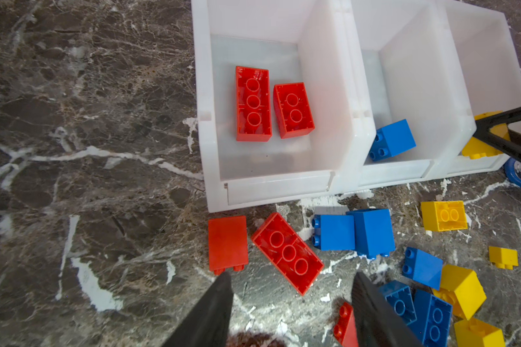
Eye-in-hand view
Query: Horizontally, is the gripper to the left or right of the small red lego near <226, 228> in the frame? Answer in JSON.
Result: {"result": "right"}
Query: What direction should the gripper shift laterally to get farther from the blue lego near <394, 141>? Answer in JSON.
Result: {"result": "left"}
Query: Measured from the blue lego near <394, 141>, is the small red lego near <226, 228> up or down in the camera frame? Answer in JSON.
Result: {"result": "down"}
